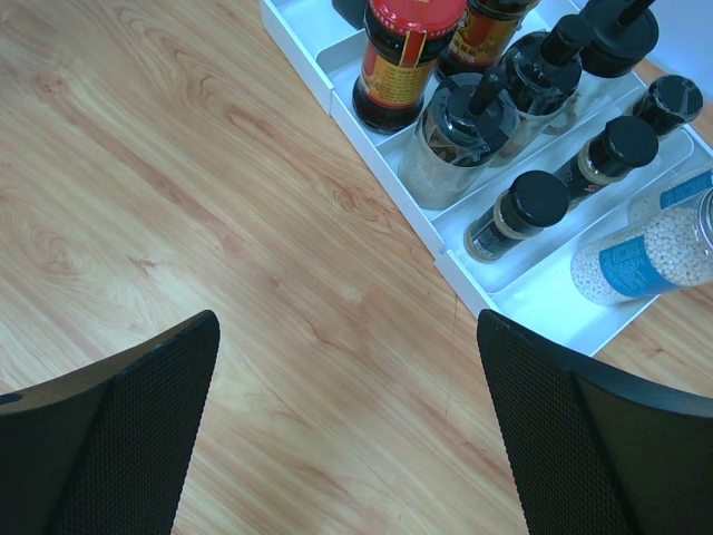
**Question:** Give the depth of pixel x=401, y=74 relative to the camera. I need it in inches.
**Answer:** 12.7

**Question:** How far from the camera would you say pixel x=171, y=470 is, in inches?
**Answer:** 4.4

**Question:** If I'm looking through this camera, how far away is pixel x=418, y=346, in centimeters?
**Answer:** 36.8

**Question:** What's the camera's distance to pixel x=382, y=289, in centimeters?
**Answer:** 37.7

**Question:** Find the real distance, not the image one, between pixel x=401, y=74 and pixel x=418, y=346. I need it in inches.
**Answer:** 8.6

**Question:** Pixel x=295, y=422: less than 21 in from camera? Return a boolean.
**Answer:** true

